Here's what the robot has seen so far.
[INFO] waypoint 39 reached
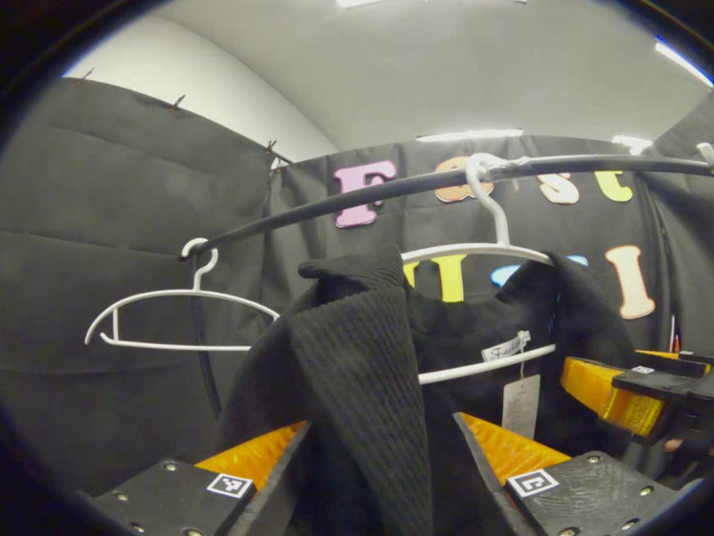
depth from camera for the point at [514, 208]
About 35.0 in
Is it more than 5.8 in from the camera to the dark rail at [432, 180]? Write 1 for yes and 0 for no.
1
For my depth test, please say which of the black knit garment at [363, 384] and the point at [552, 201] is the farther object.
The point at [552, 201]
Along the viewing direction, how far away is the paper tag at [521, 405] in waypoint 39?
About 7.4 in
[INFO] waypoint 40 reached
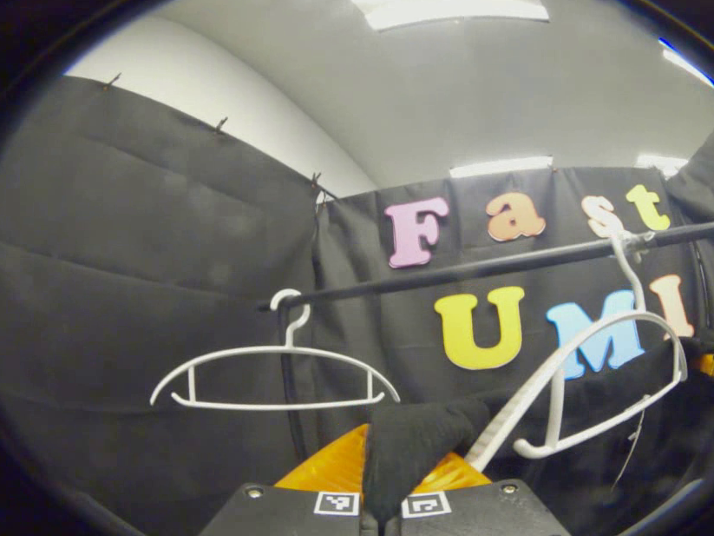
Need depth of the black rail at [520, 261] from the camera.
About 9.7 in
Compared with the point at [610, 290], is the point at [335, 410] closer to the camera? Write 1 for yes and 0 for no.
0
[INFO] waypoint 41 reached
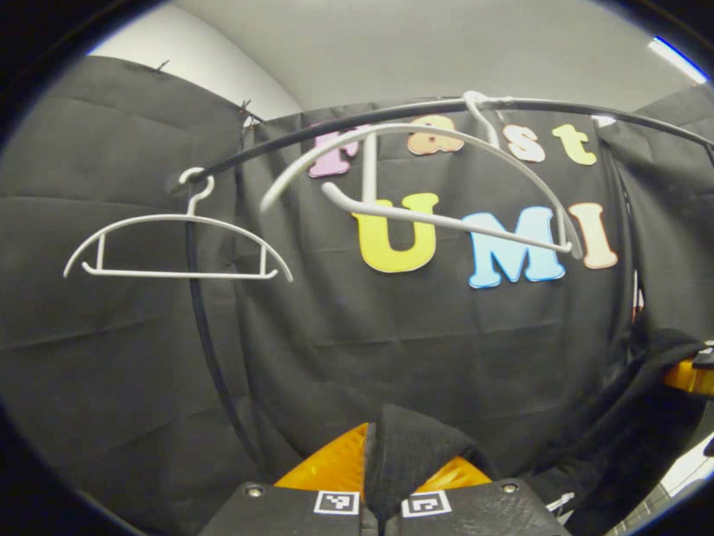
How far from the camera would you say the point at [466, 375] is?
About 33.2 in
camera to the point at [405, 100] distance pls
About 44.3 in
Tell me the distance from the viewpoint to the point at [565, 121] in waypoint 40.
About 65.5 in
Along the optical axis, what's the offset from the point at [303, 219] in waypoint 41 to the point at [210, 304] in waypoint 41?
About -6.4 in
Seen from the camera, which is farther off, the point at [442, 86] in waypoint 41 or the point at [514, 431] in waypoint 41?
The point at [442, 86] in waypoint 41
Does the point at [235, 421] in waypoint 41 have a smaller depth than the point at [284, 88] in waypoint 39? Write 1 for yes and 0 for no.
1
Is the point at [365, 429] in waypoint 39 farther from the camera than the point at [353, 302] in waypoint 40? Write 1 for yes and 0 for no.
0
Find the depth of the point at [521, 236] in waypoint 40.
About 37.6 in
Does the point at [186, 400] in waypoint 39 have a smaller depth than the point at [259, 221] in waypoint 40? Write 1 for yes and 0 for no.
1
